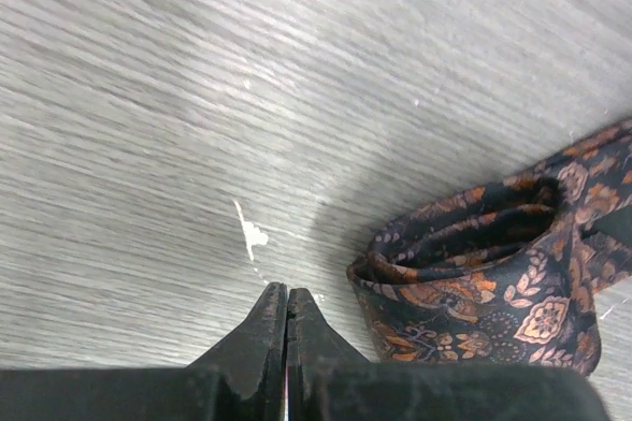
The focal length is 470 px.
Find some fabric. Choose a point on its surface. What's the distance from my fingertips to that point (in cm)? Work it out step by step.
Where the fingertips would meet: pixel (284, 300), depth ≈ 14.9 cm
Fabric: pixel (480, 273), depth ≈ 13.5 cm
Ahead = object depth − fingertip depth = 13.5 − 14.9 = -1.4 cm
Right of the fingertips ≈ 5.8 cm
Down from the fingertips ≈ -0.9 cm
Straight-line distance = √(ahead² + right² + down²) = √((-1.4)² + 5.8² + (-0.9)²) = 6.0 cm
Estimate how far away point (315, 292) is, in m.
0.187
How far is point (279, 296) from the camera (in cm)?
13.6
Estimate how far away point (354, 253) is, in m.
0.186
